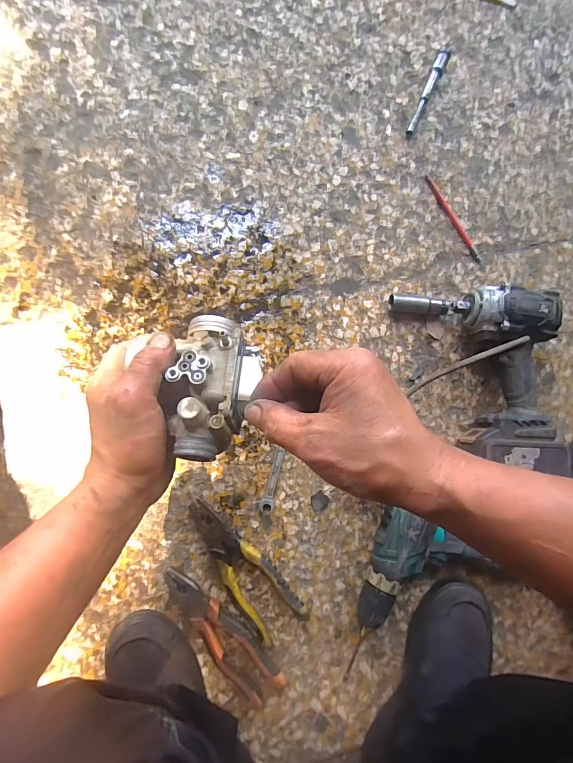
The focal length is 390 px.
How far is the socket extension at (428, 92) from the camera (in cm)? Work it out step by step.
Edges: (446, 48), (408, 136)
Actual size parallel to the image plane ≈ 14.1 cm
Apparent size = √((446 − 408)² + (136 − 48)²) = 96 px
Depth = focal length × actual size ÷ apparent size = 390 × 14.1 ÷ 96 = 57.3 cm
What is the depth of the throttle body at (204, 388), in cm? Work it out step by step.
Edges: (233, 321), (182, 459)
Actual size parallel to the image plane ≈ 11.2 cm
Apparent size = √((233 − 182)² + (459 − 321)²) = 147 px
Depth = focal length × actual size ÷ apparent size = 390 × 11.2 ÷ 147 = 29.7 cm
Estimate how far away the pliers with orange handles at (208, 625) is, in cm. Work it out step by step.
Edges: (164, 574), (262, 691)
Actual size parallel to the image plane ≈ 18.8 cm
Apparent size = √((262 − 164)² + (691 − 574)²) = 153 px
Depth = focal length × actual size ÷ apparent size = 390 × 18.8 ÷ 153 = 47.9 cm
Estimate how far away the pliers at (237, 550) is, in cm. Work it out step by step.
Edges: (194, 497), (270, 646)
Actual size parallel to the image plane ≈ 21.0 cm
Apparent size = √((270 − 194)² + (646 − 497)²) = 167 px
Depth = focal length × actual size ÷ apparent size = 390 × 21.0 ÷ 167 = 49.0 cm
